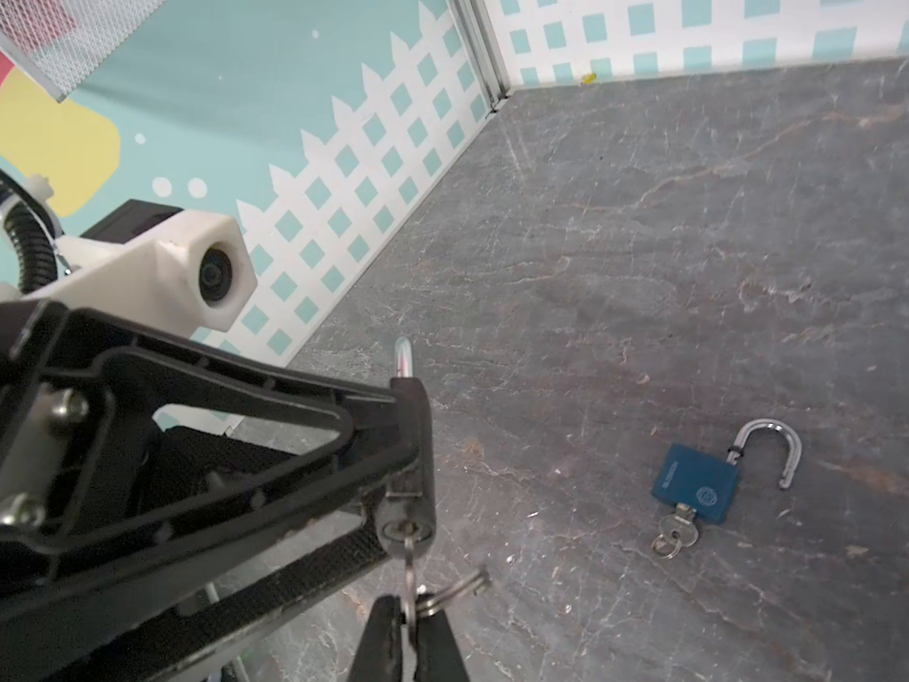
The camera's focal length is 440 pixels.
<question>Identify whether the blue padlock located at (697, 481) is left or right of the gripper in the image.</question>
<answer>From what I can see, right.</answer>
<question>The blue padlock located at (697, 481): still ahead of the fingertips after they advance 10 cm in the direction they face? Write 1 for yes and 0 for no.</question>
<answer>1</answer>
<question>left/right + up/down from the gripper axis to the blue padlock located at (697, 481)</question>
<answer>Shift 17.7 cm to the right and 8.6 cm down.</answer>
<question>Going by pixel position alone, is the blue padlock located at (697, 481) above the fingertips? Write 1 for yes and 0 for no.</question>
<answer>1.</answer>
